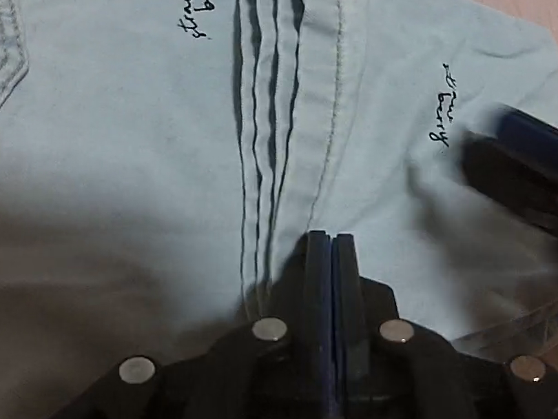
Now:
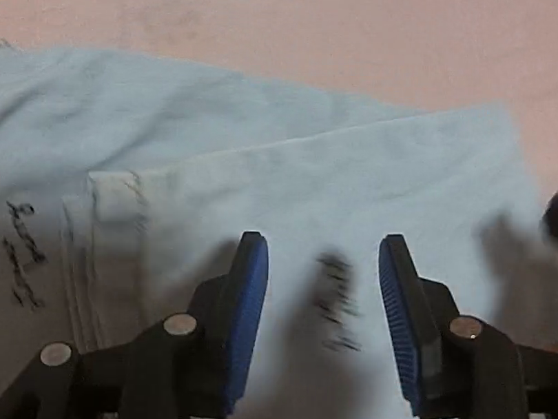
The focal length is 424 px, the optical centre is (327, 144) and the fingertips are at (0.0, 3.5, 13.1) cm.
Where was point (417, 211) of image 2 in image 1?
[502, 70]
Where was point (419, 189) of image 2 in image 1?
[502, 57]
